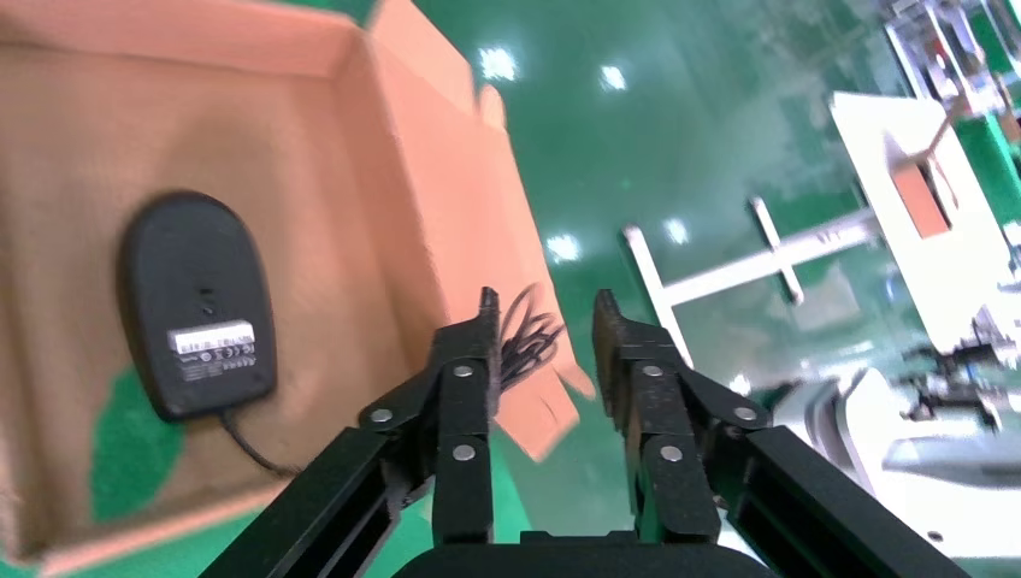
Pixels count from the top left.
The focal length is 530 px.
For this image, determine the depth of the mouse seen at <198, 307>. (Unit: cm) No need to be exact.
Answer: 26 cm
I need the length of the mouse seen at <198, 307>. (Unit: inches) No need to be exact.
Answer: 5 in
